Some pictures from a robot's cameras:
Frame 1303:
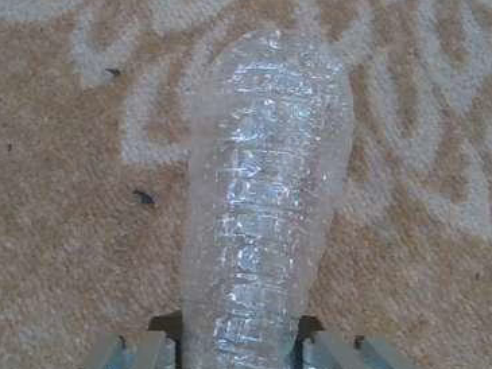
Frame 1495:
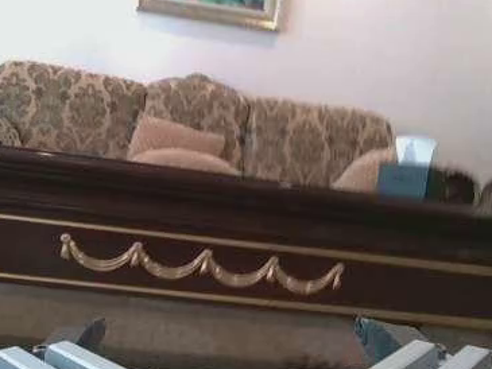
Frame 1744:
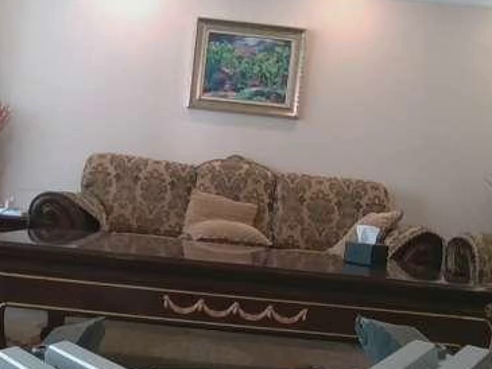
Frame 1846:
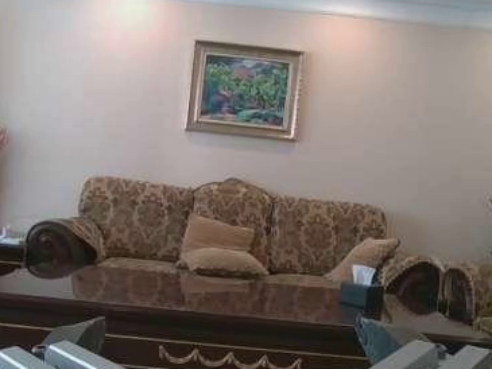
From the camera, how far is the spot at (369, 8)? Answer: The distance between the lens and the spot at (369, 8) is 401.3cm.
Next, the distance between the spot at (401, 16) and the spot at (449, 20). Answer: A straight line from the spot at (401, 16) to the spot at (449, 20) would be 36.5cm long.
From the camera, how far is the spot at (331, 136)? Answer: The photo places the spot at (331, 136) at a depth of 394.4cm.
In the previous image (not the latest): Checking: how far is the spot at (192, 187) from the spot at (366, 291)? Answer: The actual distance between the spot at (192, 187) and the spot at (366, 291) is close to 201.3cm.
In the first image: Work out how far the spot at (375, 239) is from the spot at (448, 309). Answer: The segment joining the spot at (375, 239) and the spot at (448, 309) has a length of 4.1cm.
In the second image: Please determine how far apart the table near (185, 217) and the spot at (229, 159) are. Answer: The distance separating the table near (185, 217) and the spot at (229, 159) is roughly 187.2cm.
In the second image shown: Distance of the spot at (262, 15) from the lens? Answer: The spot at (262, 15) has a depth from the camera of 304.6cm.
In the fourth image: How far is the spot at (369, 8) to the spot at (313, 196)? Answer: Measured point to point, the spot at (369, 8) and the spot at (313, 196) are 144.6cm apart.
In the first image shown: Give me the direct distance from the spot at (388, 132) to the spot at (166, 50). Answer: Straight-line distance, the spot at (388, 132) to the spot at (166, 50): 10.7cm.
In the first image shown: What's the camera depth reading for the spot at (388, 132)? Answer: The spot at (388, 132) appears at a camera distance of 24.2cm.
